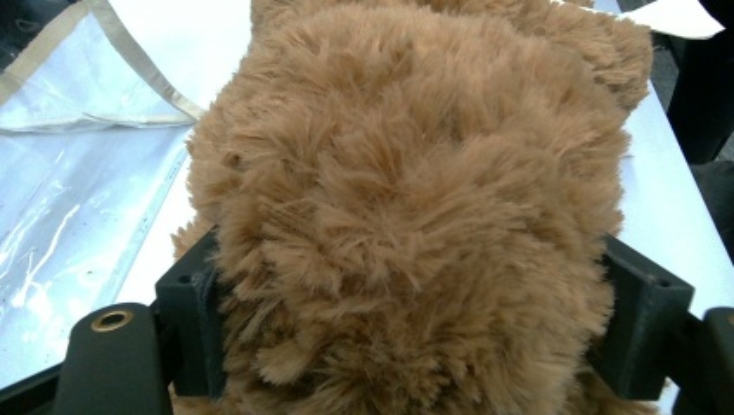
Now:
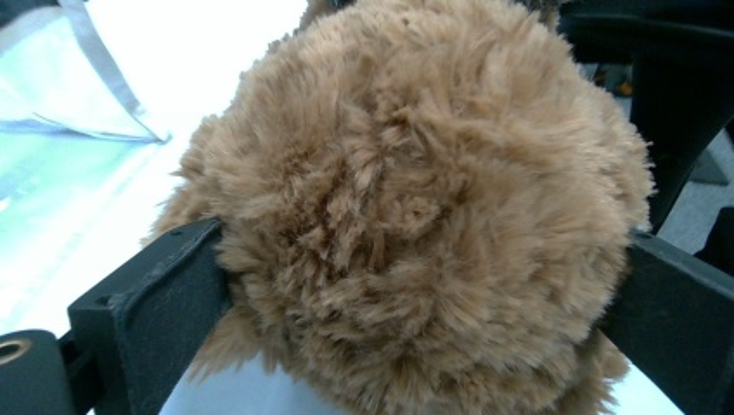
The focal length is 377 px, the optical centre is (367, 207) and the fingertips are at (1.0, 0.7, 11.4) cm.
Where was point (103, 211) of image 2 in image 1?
[161, 196]
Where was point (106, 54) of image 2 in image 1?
[136, 47]
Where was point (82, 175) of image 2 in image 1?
[137, 165]
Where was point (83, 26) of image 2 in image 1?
[112, 25]
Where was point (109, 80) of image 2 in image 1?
[144, 72]
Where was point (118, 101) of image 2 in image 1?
[155, 90]
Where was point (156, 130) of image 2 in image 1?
[193, 112]
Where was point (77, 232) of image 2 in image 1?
[144, 217]
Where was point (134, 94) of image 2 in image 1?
[168, 81]
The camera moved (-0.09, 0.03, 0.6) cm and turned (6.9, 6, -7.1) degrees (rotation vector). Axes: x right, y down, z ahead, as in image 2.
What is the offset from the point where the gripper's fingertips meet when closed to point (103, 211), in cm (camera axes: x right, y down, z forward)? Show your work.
In image 1: (161, 196)
Lens distortion: small
Without the rotation = (161, 196) rotated by (-6.9, -6, 7.1) degrees = (107, 213)
Parallax in x = 107 − 103 = 4 px, too small to triangulate
Estimated depth ≈ 22.0 cm
Right of the camera ≈ -15.6 cm
Down from the camera ≈ 0.2 cm
Offset = (right, down, depth) − fingertips = (-15.6, 0.2, 22.0) − (1.0, 0.7, 11.4) = (-16.6, -0.5, 10.6) cm
Between the fingers? no
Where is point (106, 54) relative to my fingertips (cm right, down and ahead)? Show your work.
In image 1: (136, 47)
Lens distortion: small
Without the rotation = (136, 47) rotated by (-6.9, -6, 7.1) degrees = (111, 59)
Parallax in x = 111 − 106 = 5 px, too small to triangulate
Estimated depth ≈ 19.7 cm
Right of the camera ≈ -13.8 cm
Down from the camera ≈ -8.1 cm
Offset = (right, down, depth) − fingertips = (-13.8, -8.1, 19.7) − (1.0, 0.7, 11.4) = (-14.8, -8.8, 8.3) cm
Between the fingers? no
